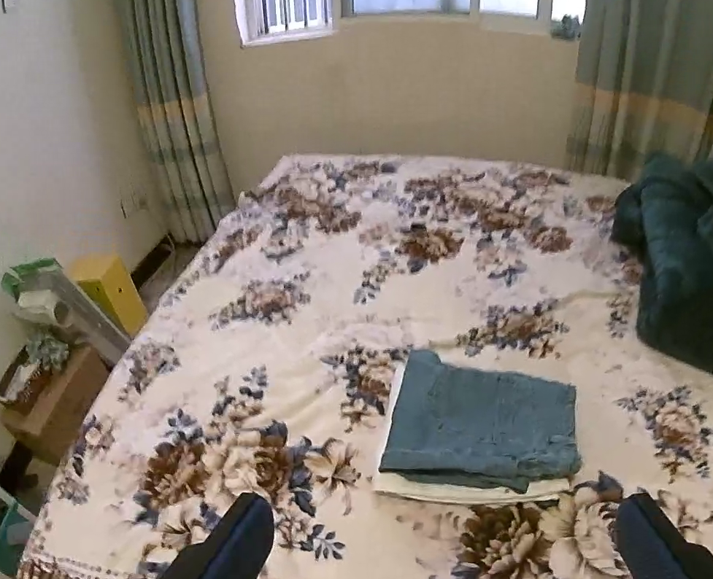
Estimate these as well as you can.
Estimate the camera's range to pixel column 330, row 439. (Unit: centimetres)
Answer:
72.1
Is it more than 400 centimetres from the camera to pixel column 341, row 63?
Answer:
No.
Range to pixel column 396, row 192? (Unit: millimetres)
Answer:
1408
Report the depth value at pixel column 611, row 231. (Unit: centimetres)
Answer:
113.0
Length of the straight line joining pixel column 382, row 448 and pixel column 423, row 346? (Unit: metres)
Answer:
0.245
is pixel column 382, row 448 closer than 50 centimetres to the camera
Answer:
No.
